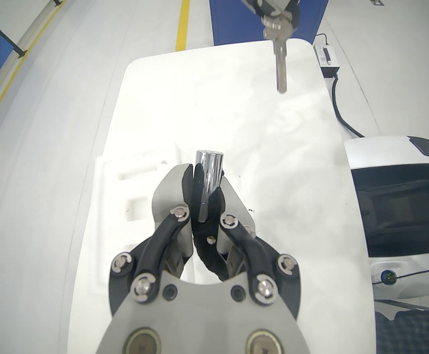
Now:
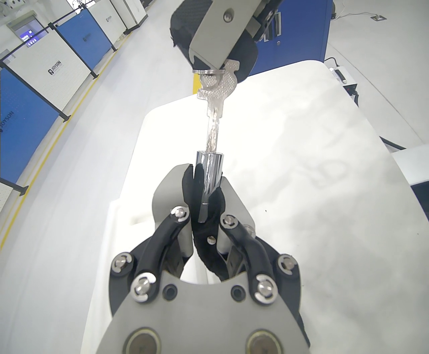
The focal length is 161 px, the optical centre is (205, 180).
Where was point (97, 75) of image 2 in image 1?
[60, 2]
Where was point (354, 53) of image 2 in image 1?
[345, 33]
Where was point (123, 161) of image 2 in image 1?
[93, 112]
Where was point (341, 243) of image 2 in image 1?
[290, 204]
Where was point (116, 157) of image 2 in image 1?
[85, 106]
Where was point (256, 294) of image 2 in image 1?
on the gripper
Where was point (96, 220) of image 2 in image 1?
[65, 175]
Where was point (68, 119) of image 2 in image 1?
[24, 55]
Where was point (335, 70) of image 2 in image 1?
[323, 48]
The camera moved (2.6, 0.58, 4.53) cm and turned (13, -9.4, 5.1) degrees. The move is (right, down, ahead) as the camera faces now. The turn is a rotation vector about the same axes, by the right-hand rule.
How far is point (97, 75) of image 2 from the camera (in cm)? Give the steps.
Match in image 1: (60, 2)
Lens distortion: too large to triangulate
Depth ≈ 345.1 cm
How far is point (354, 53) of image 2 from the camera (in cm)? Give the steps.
Match in image 1: (345, 33)
Lens distortion: too large to triangulate
Depth ≈ 123.8 cm
